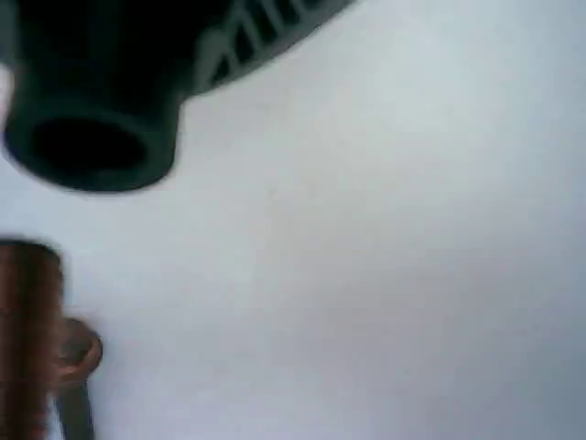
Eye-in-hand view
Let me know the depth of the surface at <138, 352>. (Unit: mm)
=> 196 millimeters
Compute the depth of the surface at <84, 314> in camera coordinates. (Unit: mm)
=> 203 millimeters
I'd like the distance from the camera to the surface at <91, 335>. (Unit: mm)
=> 197 millimeters
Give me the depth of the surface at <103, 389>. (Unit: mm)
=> 184 millimeters
